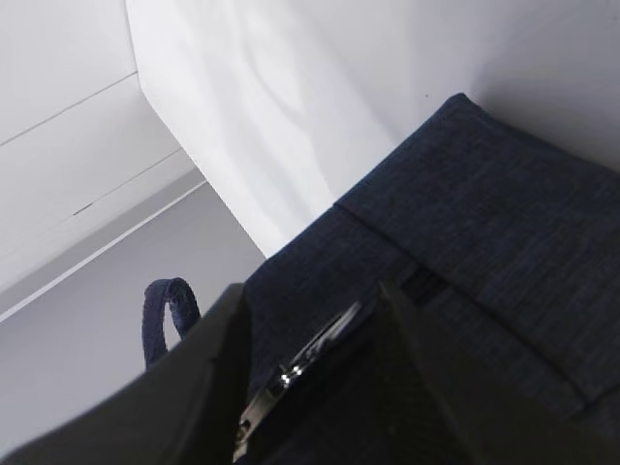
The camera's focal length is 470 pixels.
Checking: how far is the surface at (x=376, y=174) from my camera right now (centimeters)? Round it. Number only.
18
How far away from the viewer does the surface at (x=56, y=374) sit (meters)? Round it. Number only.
1.11
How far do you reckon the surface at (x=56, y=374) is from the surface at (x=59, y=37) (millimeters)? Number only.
864
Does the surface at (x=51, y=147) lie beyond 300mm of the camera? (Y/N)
Y
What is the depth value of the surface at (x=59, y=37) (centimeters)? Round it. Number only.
54
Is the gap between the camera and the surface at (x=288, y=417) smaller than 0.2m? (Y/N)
Y
